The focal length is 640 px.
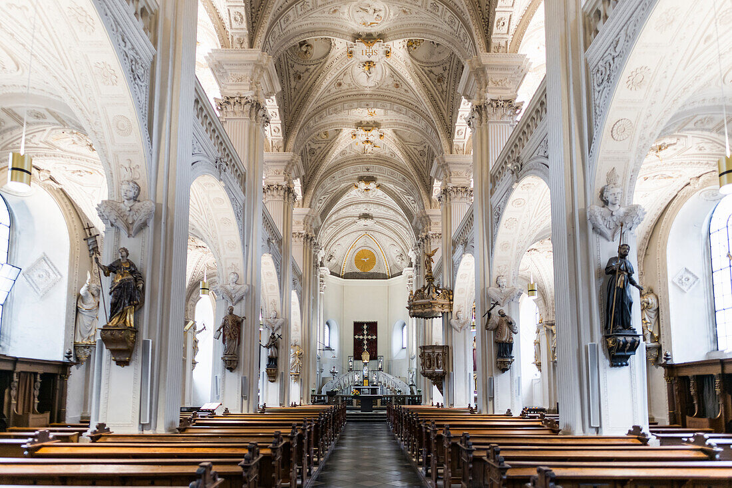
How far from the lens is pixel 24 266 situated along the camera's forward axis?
15.1 meters

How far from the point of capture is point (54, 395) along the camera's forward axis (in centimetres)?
1413

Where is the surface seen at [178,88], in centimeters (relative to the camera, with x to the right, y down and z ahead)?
(-272, -225, 925)

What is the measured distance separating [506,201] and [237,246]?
5969 millimetres

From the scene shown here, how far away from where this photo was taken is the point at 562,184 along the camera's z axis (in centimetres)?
898

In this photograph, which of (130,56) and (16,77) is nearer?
(130,56)

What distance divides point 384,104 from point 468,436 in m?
18.1

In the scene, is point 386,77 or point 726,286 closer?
point 726,286

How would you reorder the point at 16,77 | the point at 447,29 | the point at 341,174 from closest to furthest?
the point at 16,77
the point at 447,29
the point at 341,174

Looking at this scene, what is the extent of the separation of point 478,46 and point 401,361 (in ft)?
99.7

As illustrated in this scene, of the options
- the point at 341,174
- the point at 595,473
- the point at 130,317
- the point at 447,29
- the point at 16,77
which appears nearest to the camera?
the point at 595,473

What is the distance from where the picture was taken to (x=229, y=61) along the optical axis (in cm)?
1562

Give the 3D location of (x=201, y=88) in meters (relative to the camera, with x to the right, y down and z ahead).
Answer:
(-2.88, -2.72, 11.19)

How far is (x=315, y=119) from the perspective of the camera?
23844 mm

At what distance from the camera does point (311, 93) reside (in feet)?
71.8

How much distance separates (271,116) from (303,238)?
9250 millimetres

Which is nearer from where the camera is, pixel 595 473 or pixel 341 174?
pixel 595 473

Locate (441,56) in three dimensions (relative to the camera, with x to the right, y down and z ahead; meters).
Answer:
(2.42, -6.03, 20.53)

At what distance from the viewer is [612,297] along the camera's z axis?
8.08 m

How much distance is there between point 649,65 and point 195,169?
23.2ft

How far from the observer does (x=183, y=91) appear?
31.0 feet

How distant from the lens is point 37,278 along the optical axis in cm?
1541

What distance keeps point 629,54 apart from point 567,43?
1.92m
